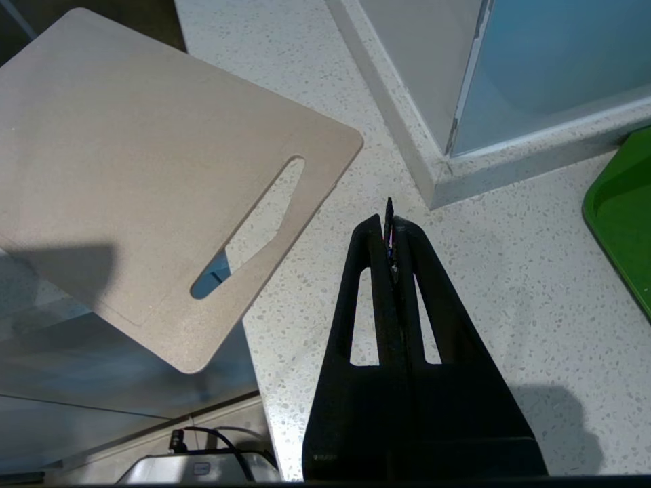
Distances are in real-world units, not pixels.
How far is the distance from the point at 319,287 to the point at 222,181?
4.97 inches

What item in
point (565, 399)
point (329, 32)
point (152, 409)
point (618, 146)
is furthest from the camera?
point (152, 409)

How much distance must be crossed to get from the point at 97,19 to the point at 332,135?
0.297 metres

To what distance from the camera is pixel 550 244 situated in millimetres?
333

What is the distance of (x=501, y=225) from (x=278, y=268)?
181 mm

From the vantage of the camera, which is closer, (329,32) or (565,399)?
(565,399)

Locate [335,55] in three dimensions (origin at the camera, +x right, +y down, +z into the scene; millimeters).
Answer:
(10, -190, 439)

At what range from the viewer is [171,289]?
1.130 feet

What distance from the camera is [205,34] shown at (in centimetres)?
46.4

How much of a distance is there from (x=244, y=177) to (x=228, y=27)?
0.197m

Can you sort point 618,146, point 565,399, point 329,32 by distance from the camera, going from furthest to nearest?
point 329,32, point 618,146, point 565,399

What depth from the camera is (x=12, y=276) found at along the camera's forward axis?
36.5cm

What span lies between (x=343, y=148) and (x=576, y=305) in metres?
0.226

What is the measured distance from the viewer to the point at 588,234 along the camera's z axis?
333 mm

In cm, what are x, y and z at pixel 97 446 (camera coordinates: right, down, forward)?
(-55.8, 49.8, 108.6)

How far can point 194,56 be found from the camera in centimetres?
44.7

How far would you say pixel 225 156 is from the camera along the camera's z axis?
38.9 centimetres

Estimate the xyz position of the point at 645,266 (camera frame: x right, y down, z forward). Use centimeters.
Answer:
(23.9, 1.7, 31.1)

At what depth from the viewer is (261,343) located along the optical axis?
12.87 inches

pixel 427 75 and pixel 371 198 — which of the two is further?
pixel 371 198

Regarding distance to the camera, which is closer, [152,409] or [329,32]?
[329,32]

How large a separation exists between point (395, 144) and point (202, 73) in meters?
0.203

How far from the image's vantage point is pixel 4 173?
0.402 m
